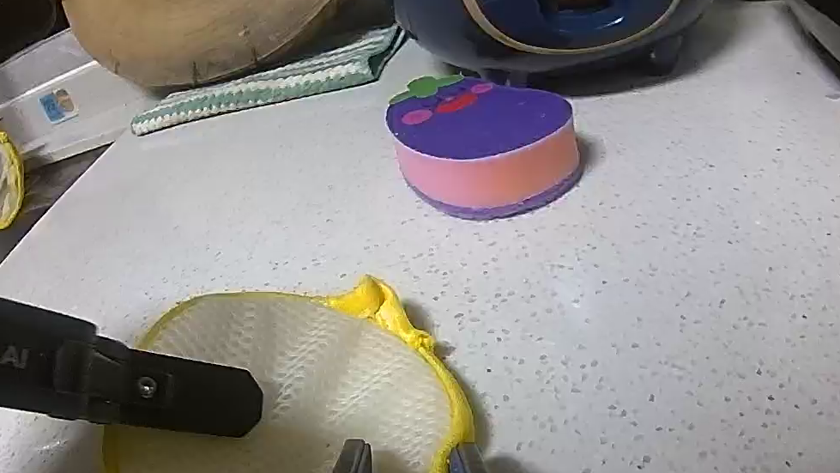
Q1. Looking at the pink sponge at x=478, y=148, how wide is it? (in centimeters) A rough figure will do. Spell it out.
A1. Eight centimetres

